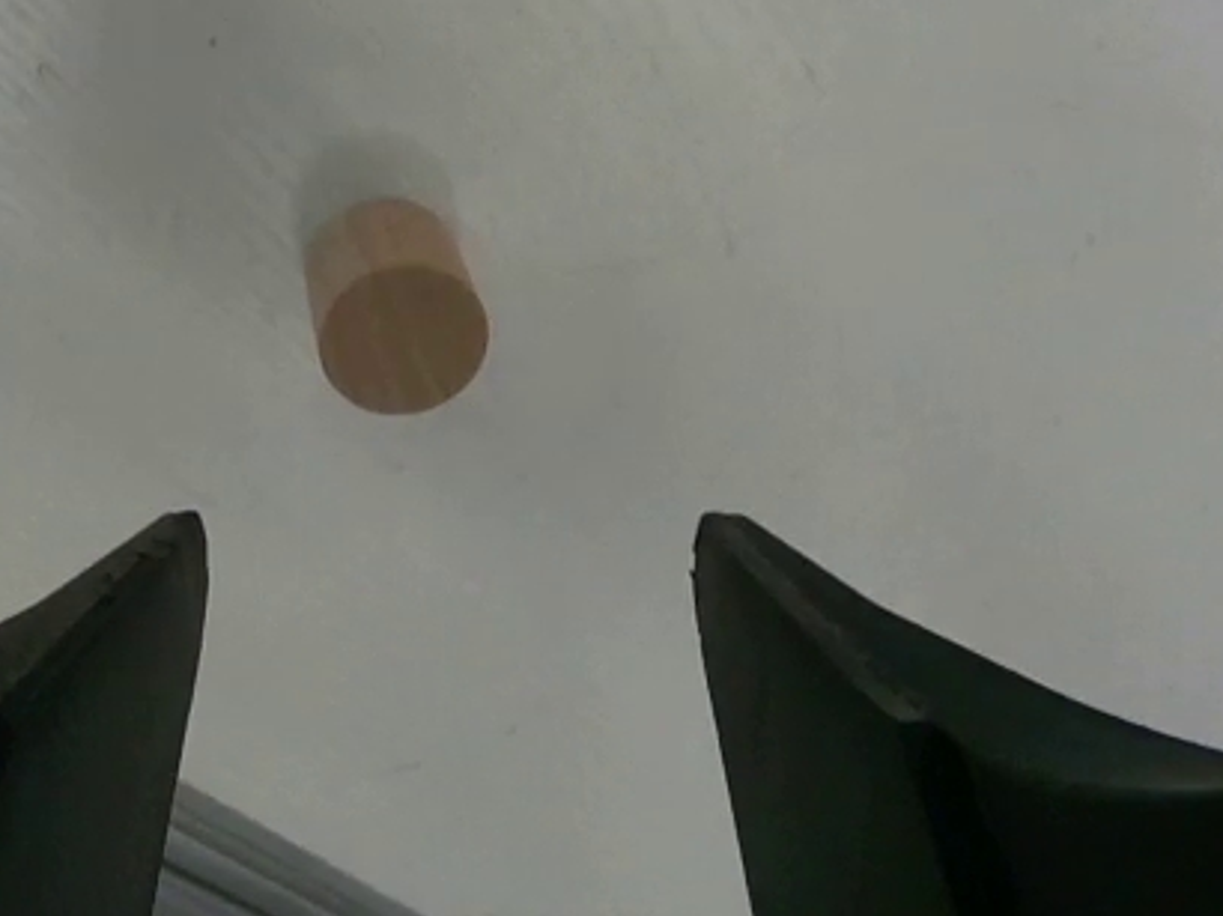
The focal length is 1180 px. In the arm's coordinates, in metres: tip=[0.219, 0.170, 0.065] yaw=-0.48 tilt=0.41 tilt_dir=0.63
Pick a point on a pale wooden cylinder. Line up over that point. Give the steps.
Pale wooden cylinder: at (401, 323)
Where the gripper would land: (402, 335)
Gap right in the picture ≈ 0.000 m
Gap up in the picture ≈ 0.002 m
Picture right, in the arm's axes = (cos(yaw), sin(yaw)) = (cos(-0.48), sin(-0.48)) = (0.887, -0.462)
Picture up, in the arm's axes = (-sin(yaw), cos(yaw)) = (0.462, 0.887)
Move = gap right × picture right + gap up × picture up = 0.000 × (0.887, -0.462) + 0.002 × (0.462, 0.887) = (0.001, 0.002) m
Goal = tip + move = (0.219, 0.170) + (0.001, 0.002) = (0.220, 0.172) m
Distance to move = √(0.001² + 0.002²) = 0.002 m
Lined up already (within 0.02 m)? 0.002 < 0.02, so yes
